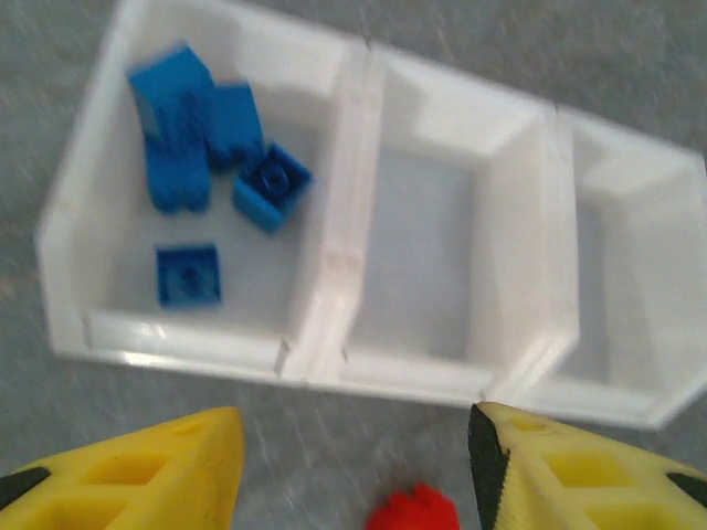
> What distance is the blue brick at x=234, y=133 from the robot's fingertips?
approx. 200 millimeters
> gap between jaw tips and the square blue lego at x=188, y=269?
approx. 168 millimeters
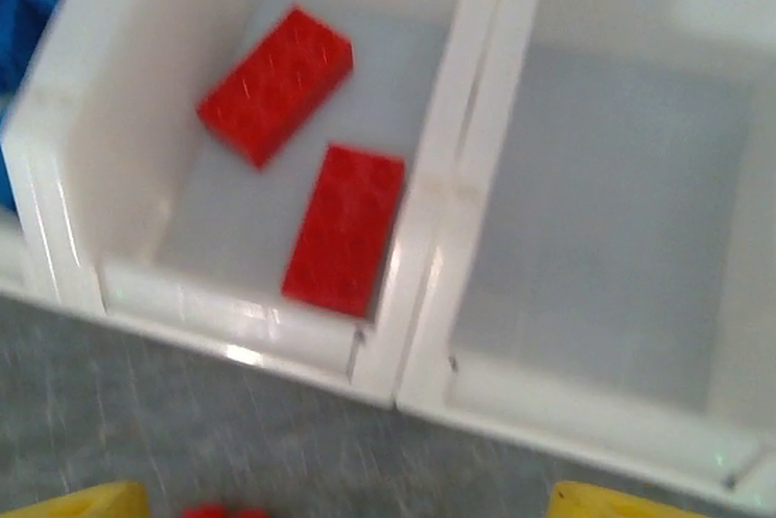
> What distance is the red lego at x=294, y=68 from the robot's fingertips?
approx. 187 millimeters
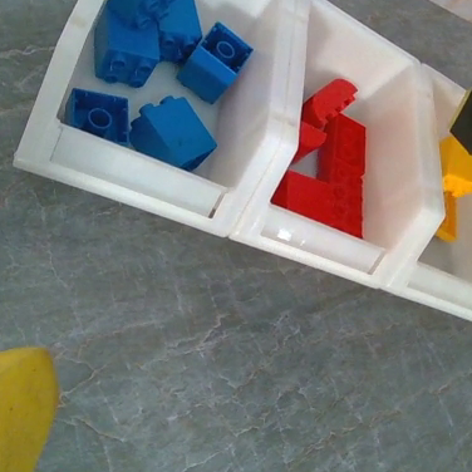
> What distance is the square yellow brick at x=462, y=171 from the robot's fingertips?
approx. 351 millimeters
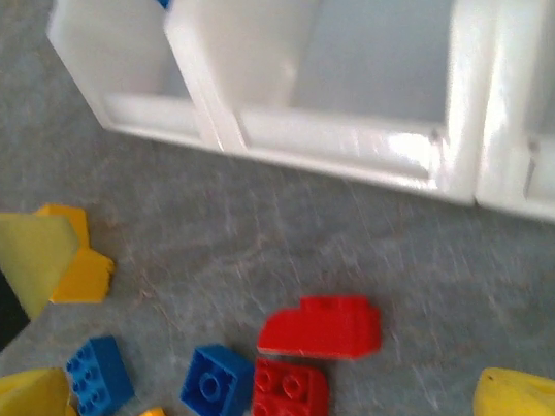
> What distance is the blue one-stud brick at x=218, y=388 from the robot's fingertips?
approx. 126 millimeters
